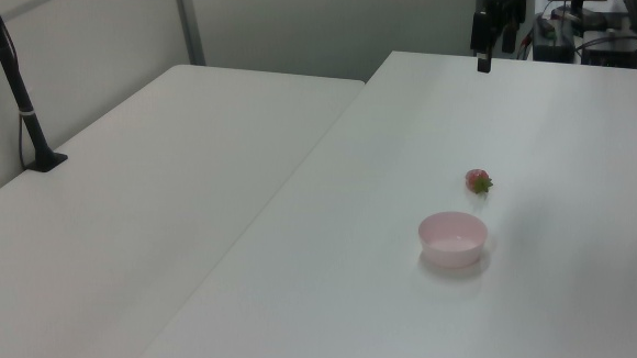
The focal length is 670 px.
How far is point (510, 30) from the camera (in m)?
1.142
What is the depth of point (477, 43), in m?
1.070
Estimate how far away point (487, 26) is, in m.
1.037
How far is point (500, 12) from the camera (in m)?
1.061
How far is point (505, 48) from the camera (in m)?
1.164
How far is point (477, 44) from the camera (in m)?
1.064
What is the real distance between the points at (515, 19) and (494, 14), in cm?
7.0
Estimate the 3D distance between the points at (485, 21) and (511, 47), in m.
0.140
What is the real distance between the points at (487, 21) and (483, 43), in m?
0.034
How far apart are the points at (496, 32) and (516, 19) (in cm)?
6.7
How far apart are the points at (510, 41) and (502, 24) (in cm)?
8.9
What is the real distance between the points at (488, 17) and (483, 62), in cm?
7.9
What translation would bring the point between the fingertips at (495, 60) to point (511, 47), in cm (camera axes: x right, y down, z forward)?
3.0, -2.7, 1.8
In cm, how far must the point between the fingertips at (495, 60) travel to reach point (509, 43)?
4.6
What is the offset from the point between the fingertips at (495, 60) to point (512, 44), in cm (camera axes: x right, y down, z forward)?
3.1, -3.2, 1.4
